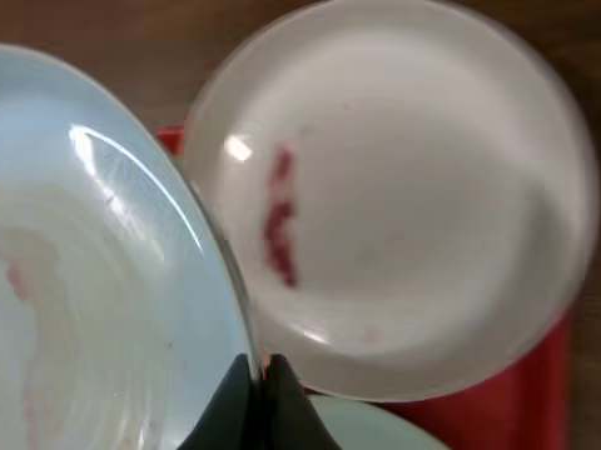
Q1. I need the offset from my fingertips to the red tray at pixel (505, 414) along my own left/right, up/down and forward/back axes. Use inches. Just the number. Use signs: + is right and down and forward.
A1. 4.4, 3.4, 2.4

